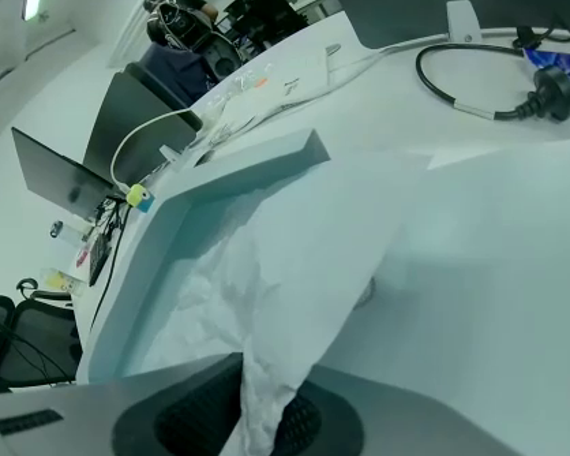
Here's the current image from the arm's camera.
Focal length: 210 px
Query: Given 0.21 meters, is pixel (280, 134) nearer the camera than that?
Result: No.
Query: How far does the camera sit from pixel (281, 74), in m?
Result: Roughly 0.393 meters.
